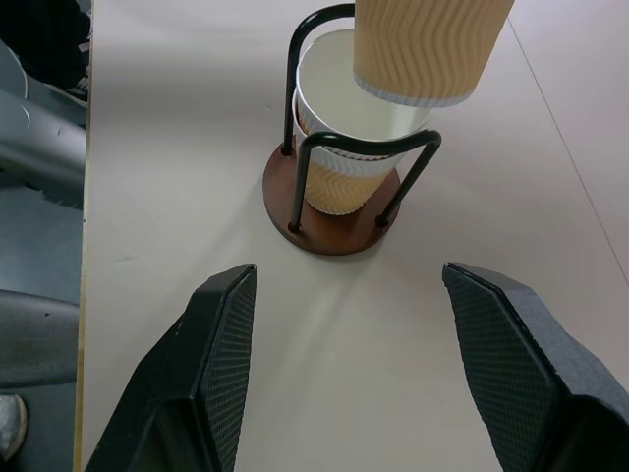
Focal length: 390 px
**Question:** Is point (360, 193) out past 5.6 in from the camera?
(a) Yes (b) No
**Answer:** (a)

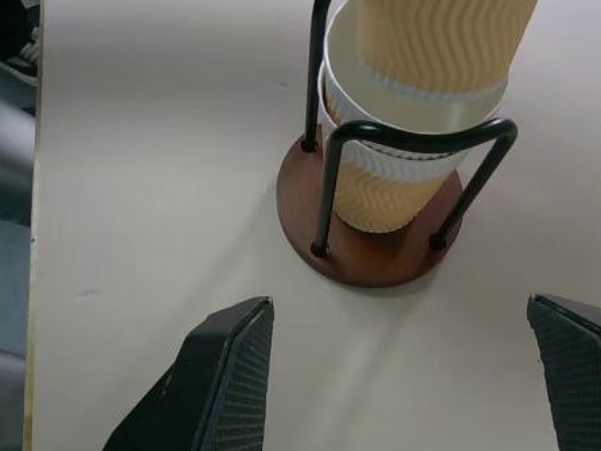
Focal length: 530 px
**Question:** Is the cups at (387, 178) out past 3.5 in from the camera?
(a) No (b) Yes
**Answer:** (b)

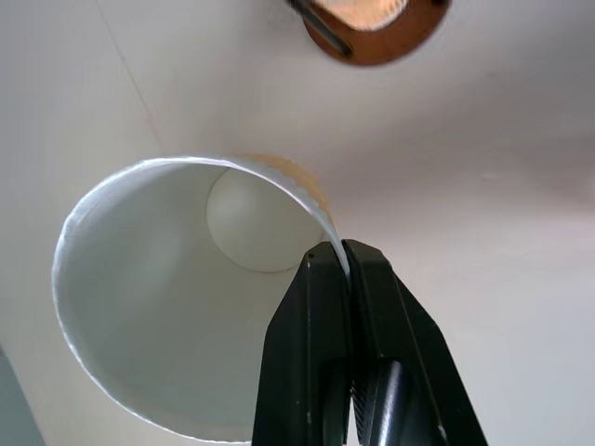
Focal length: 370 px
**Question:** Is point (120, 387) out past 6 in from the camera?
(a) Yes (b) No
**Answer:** (b)

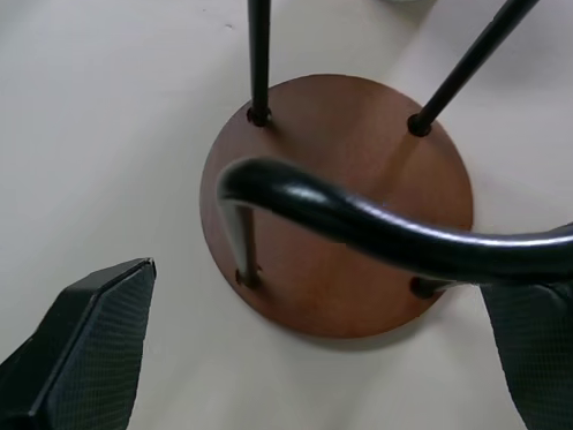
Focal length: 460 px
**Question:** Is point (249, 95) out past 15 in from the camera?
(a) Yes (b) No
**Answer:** (b)

